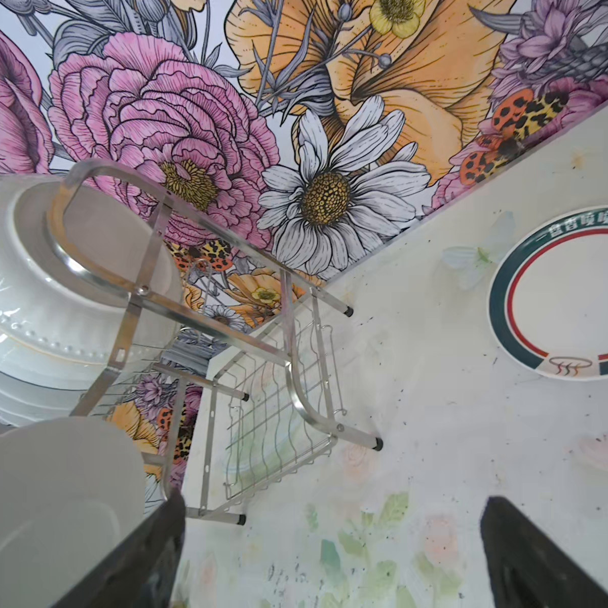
Depth to the matching plate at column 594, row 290, please. Tell me briefly. Answer: Around 34.6 cm.
Sideways, where's the matching plate compared to the fingertips? Tell me briefly. Answer: Estimate: 26.9 cm to the right.
